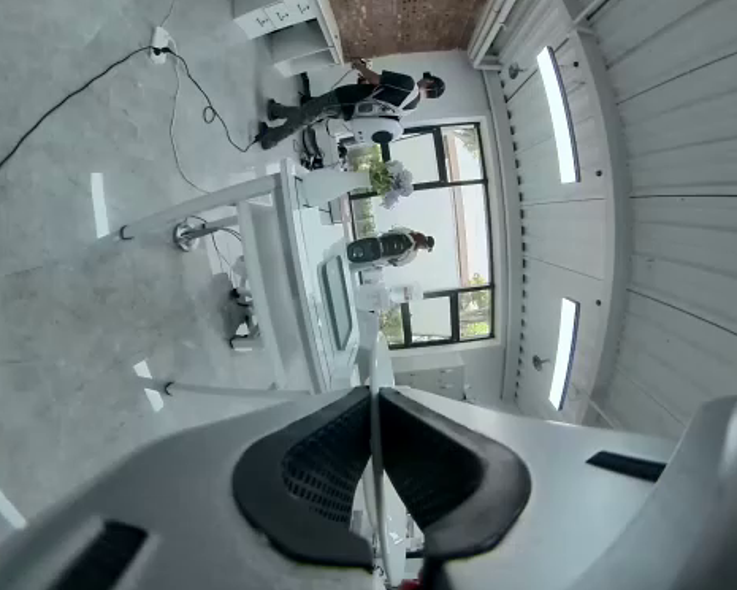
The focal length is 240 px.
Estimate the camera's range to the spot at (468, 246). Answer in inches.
The depth is 143.9 inches.
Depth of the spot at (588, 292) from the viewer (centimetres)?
Approximately 186.6 centimetres.
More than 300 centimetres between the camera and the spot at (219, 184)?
No
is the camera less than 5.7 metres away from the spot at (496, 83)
Yes
